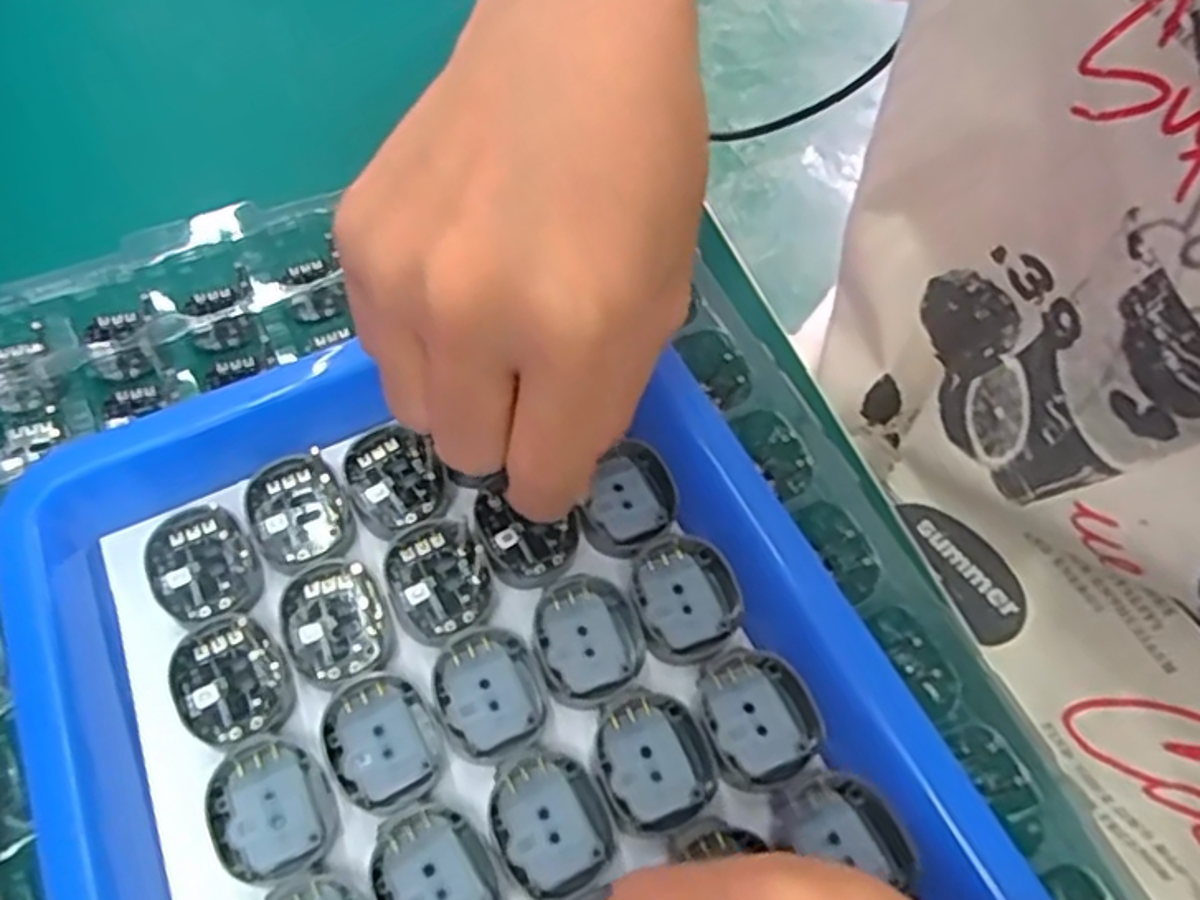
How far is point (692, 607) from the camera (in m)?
0.226
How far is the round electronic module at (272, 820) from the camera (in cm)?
20.3
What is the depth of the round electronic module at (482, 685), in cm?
21.6
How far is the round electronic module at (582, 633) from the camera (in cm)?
22.2
